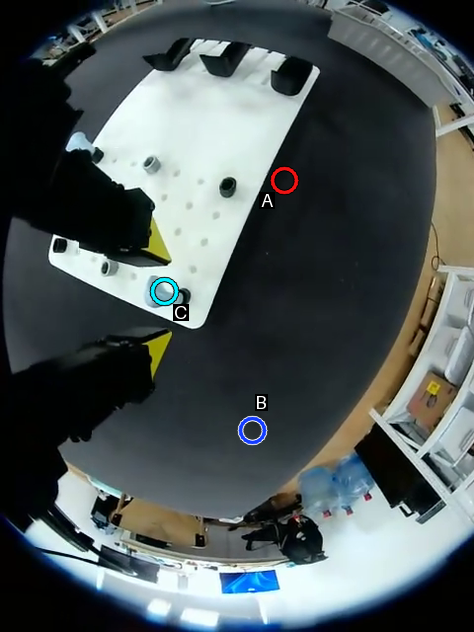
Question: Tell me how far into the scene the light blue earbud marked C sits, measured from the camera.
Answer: 4.3 in

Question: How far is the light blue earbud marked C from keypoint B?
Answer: 5.9 in

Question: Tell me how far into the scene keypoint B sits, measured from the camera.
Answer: 6.8 in

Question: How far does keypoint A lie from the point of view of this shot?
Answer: 5.3 in

